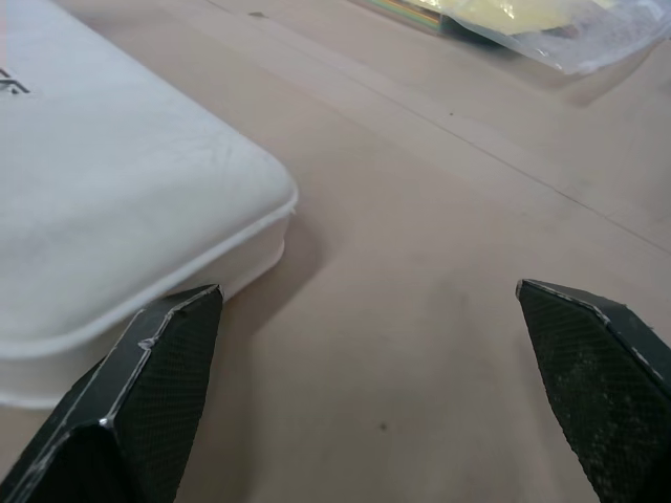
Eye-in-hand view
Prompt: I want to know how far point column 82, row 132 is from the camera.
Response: 4.2 inches.

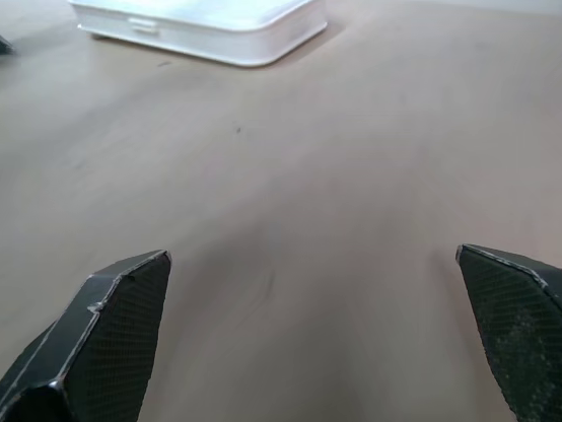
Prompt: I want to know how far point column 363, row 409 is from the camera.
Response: 3.5 inches.

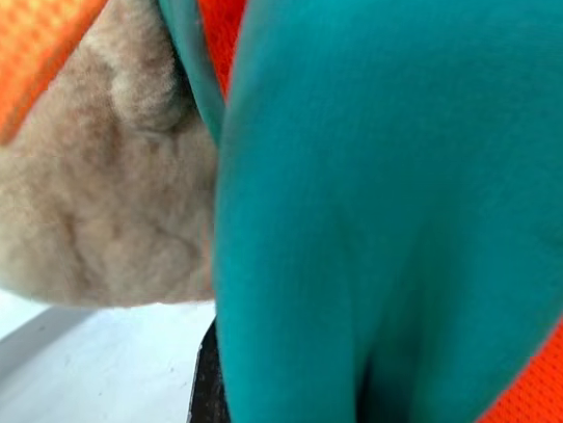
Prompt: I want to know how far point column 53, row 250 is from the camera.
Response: 2.9 inches.

